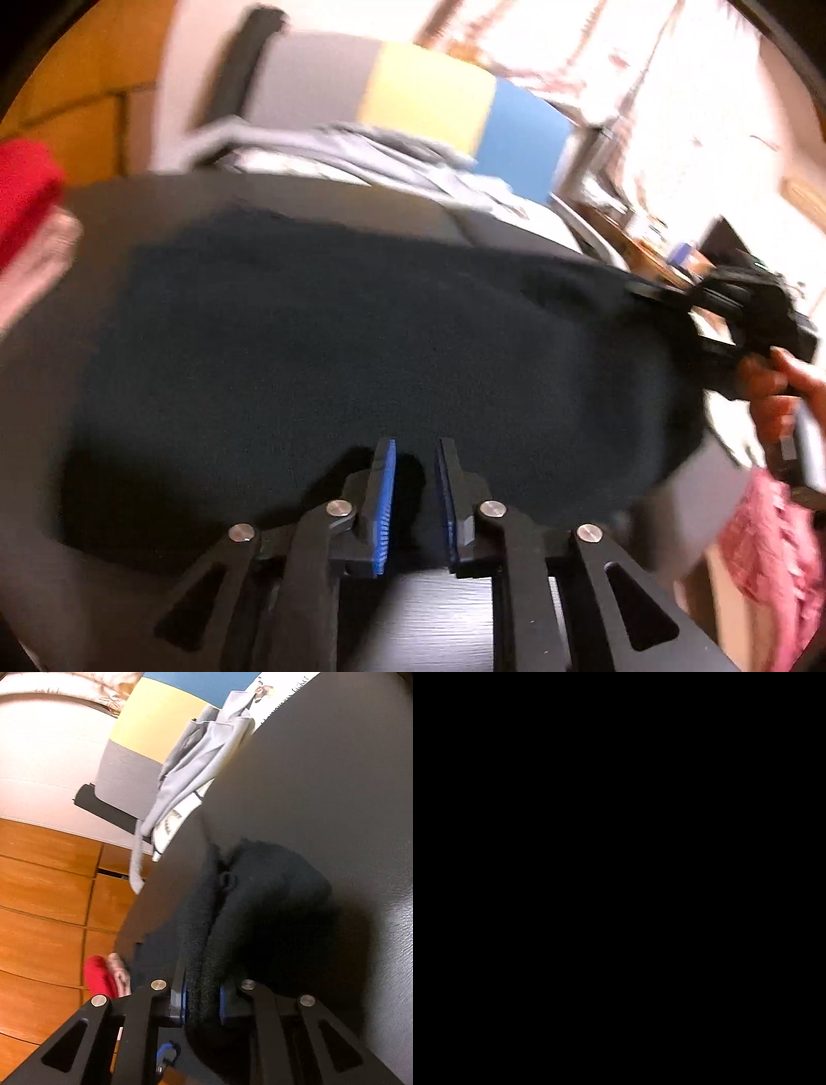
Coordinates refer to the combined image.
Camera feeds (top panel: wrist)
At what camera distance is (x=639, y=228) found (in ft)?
3.724

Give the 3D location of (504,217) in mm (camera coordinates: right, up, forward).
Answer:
(252, 401, 793)

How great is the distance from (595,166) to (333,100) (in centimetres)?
116.0

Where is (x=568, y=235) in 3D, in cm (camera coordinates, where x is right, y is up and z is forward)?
(52.6, 42.8, 91.9)

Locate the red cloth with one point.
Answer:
(26, 191)

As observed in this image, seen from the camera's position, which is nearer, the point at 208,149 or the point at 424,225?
the point at 424,225

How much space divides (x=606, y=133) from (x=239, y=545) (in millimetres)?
1674

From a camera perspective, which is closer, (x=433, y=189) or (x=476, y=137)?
(x=433, y=189)

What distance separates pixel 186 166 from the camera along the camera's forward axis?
0.450 meters

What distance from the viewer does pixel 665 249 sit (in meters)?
1.236

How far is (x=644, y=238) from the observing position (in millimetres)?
1174

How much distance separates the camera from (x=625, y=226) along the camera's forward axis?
45.79 inches

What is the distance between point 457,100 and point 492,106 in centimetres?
13.2

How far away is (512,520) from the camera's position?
0.238 ft

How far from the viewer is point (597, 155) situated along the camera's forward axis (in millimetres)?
1039

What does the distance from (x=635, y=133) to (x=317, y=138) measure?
1347 mm

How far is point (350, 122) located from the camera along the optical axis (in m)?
0.765

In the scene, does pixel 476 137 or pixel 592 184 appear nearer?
pixel 476 137
